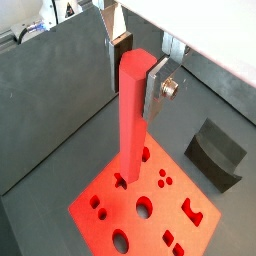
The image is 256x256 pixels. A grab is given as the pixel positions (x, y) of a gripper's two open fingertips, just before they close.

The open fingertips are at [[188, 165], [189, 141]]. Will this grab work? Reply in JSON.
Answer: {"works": false, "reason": "off_balance"}

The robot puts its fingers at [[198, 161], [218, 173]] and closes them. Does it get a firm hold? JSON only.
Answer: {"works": false, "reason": "too_narrow"}

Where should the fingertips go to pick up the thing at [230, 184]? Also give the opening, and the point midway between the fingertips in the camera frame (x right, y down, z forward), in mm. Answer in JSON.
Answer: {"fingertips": [[211, 182], [220, 163]], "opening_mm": 51, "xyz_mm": [224, 80, 383]}

